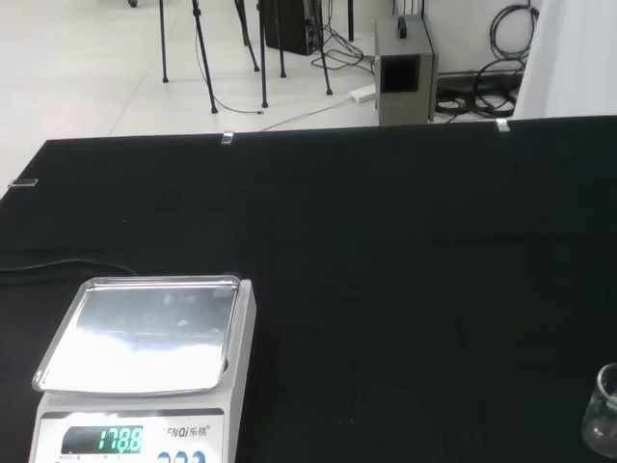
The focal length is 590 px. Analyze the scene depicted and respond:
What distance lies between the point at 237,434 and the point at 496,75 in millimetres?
2522

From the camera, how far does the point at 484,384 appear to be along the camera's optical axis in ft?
2.067

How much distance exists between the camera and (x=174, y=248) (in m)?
0.840

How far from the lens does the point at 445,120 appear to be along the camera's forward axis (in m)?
2.623

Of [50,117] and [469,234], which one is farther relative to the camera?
[50,117]

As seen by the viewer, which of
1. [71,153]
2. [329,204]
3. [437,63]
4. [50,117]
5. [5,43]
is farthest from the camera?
[5,43]

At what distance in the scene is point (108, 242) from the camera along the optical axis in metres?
0.858

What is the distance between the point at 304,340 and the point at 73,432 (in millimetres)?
260

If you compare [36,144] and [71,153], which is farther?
[36,144]

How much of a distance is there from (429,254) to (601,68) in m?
0.934

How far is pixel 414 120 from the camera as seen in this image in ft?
7.940

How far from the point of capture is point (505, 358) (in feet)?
2.150

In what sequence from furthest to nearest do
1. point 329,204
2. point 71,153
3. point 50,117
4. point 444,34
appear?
point 50,117, point 444,34, point 71,153, point 329,204

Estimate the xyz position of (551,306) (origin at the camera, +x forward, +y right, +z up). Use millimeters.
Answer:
(715, 290, -89)

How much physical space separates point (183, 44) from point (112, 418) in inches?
131.99

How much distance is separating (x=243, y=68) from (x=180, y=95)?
43.0 centimetres

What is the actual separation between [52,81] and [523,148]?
2944 mm

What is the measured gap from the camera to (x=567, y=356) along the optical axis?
65.3 cm

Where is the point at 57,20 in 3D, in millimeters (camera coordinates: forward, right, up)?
(4057, -1731, 1447)

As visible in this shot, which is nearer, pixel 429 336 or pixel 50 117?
pixel 429 336

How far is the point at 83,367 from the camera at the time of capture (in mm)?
583

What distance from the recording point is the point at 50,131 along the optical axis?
2804 millimetres

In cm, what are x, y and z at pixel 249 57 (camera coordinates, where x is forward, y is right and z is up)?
(338.8, -35.5, 100.5)
